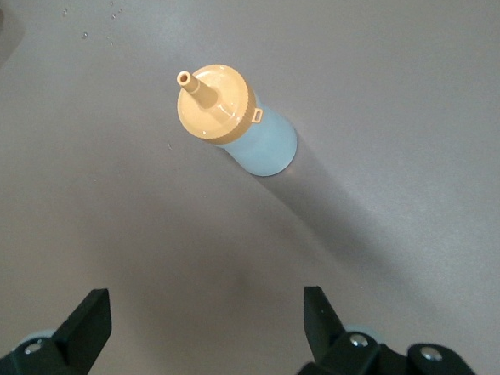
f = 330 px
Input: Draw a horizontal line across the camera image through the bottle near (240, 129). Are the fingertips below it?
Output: yes
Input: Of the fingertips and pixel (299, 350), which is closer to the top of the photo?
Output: the fingertips
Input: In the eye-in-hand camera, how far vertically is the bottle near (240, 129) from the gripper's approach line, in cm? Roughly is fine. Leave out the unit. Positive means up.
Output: +8
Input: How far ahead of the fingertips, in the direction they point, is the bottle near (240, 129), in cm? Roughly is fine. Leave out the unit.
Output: 7
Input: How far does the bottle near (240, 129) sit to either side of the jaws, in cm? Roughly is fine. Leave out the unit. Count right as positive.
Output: +2
